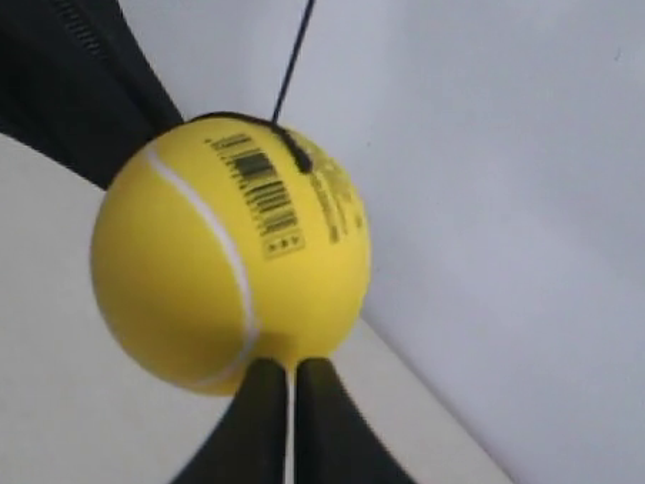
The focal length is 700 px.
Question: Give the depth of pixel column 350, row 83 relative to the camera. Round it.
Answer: 43 centimetres.

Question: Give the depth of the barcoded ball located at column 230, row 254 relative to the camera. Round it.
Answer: 11 centimetres.

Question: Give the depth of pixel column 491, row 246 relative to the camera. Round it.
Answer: 37 centimetres.

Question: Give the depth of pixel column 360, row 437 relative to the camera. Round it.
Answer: 9 centimetres.

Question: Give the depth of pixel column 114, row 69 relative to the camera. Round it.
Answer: 15 centimetres.

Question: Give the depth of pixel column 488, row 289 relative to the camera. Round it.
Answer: 38 centimetres.

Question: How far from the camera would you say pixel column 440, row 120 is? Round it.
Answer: 39 centimetres.

